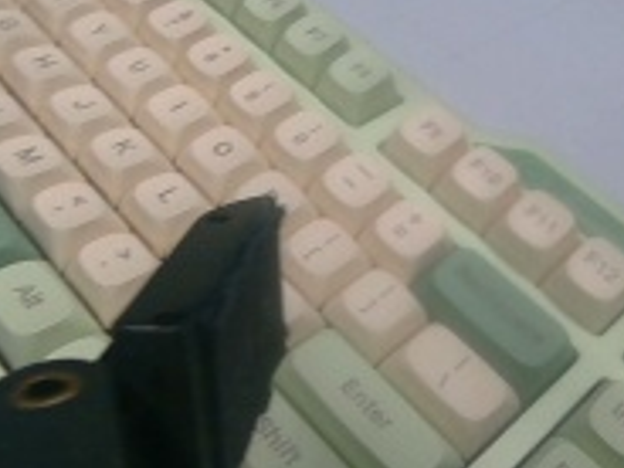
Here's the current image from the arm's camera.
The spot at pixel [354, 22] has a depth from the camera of 28.6 centimetres.
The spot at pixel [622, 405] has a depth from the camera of 14.6 centimetres.
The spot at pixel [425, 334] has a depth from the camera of 15.6 centimetres.
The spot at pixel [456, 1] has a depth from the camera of 30.5 centimetres.
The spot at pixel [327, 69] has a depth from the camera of 20.4 centimetres.
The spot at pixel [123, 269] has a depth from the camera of 16.1 centimetres.
